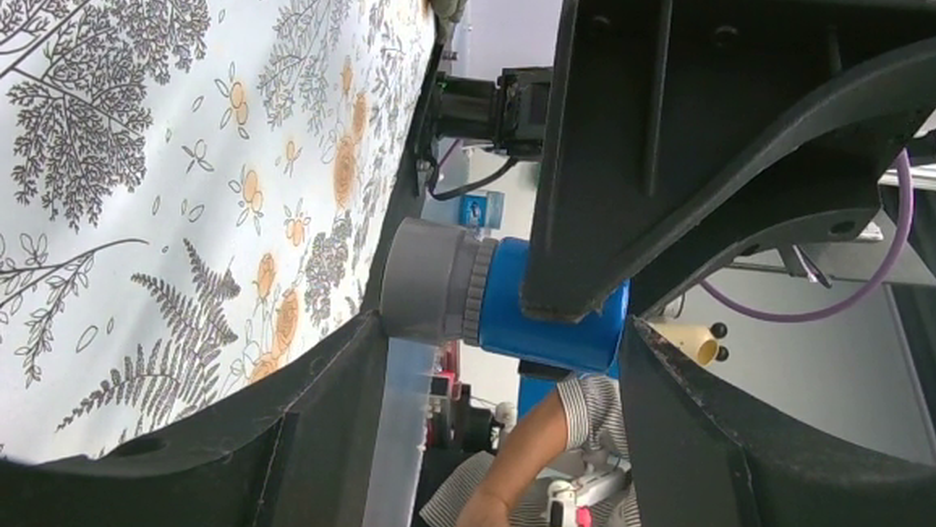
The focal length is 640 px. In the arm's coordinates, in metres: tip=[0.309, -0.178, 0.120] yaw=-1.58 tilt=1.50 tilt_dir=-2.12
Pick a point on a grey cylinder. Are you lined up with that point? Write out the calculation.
Grey cylinder: at (438, 266)
Spot straight below the gripper: (60, 290)
Error right in the image ≈ 0.013 m
Error up in the image ≈ 0.014 m
Image right, in the arm's axes = (cos(yaw), sin(yaw)) = (cos(-1.58), sin(-1.58)) = (-0.009, -1.000)
Image up, in the arm's axes = (-sin(yaw), cos(yaw)) = (1.000, -0.009)
Move = error right * image right + error up * image up = 0.013 * (-0.009, -1.000) + 0.014 * (1.000, -0.009) = (0.014, -0.013) m
Target = tip + move = (0.309, -0.178) + (0.014, -0.013) = (0.323, -0.191) m
Length of the move = sqrt(0.014^2 + (-0.013)^2) = 0.019 m
Lined up (within 0.02 m)? 0.019 < 0.02, so yes
